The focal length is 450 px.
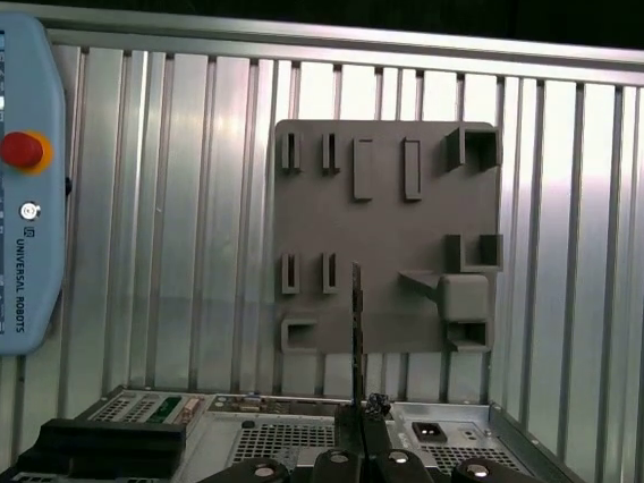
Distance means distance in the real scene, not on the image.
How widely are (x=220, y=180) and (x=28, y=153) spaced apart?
154 mm

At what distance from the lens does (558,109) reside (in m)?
0.429

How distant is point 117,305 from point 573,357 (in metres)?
0.437

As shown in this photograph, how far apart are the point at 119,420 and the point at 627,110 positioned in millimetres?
534

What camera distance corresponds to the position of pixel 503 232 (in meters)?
0.428

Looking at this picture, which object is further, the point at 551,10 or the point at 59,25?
the point at 551,10

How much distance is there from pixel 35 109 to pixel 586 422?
58.1 centimetres

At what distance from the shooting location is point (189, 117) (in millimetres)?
420

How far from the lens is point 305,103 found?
16.63 inches

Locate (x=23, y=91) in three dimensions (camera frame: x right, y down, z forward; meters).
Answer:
(-0.256, -0.129, 0.383)

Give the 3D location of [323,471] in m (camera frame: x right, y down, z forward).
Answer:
(0.000, 0.053, 0.104)

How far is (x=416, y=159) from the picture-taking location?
410 millimetres

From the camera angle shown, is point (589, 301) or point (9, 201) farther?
point (589, 301)

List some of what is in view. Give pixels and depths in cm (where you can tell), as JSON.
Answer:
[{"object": "ram", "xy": [355, 322]}, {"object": "holder", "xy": [388, 231], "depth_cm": 41.9}, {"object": "pale blue teach pendant", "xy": [3, 186], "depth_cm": 38.3}]

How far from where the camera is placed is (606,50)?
42.9 cm

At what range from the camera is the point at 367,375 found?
1.379 feet

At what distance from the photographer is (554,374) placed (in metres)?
0.428
